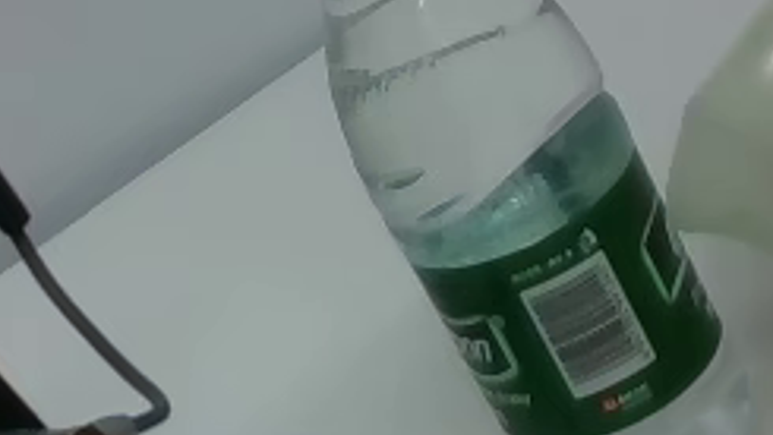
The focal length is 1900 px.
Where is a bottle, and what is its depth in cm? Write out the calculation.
Pixel: (490, 143)
Edge pixels: (382, 219), (613, 104)
Size in the image = √((613 − 382)² + (219 − 104)²) = 258 px
True size ≈ 5.8 cm
Depth = focal length × true size / size in the image = 1900 × 5.8 / 258 = 42.7 cm
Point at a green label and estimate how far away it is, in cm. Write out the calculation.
Pixel: (582, 332)
Edge pixels: (473, 374), (689, 263)
Size in the image = √((689 − 473)² + (374 − 263)²) = 243 px
True size ≈ 5.6 cm
Depth = focal length × true size / size in the image = 1900 × 5.6 / 243 = 43.8 cm
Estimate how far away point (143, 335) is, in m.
0.71
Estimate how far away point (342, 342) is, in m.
0.62
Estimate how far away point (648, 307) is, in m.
0.43
